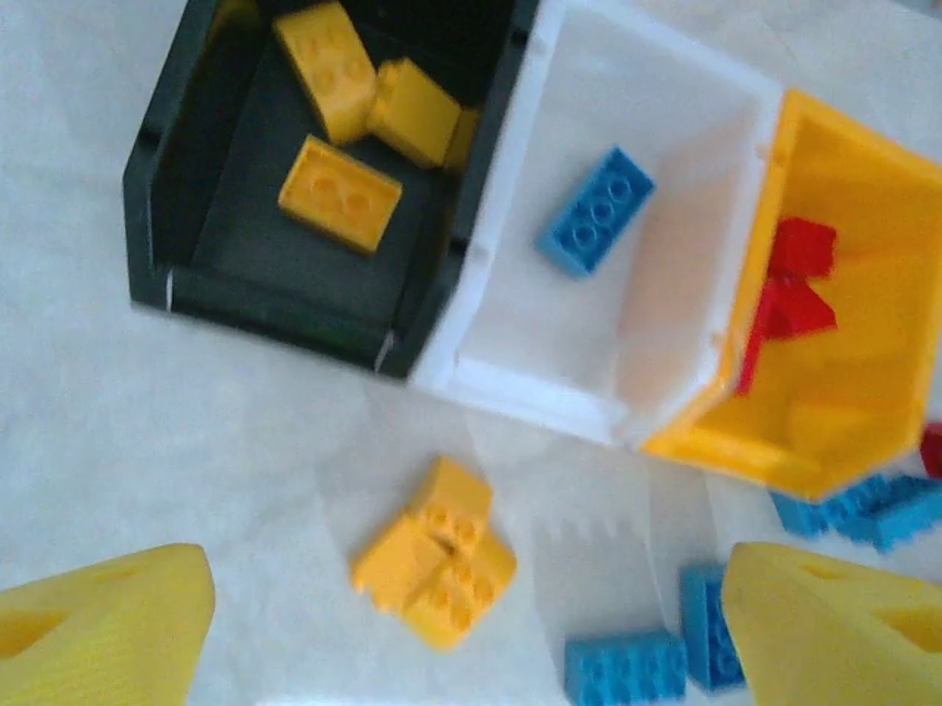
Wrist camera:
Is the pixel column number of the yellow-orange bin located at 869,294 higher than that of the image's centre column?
yes

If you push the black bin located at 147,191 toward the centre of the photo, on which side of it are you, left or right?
left

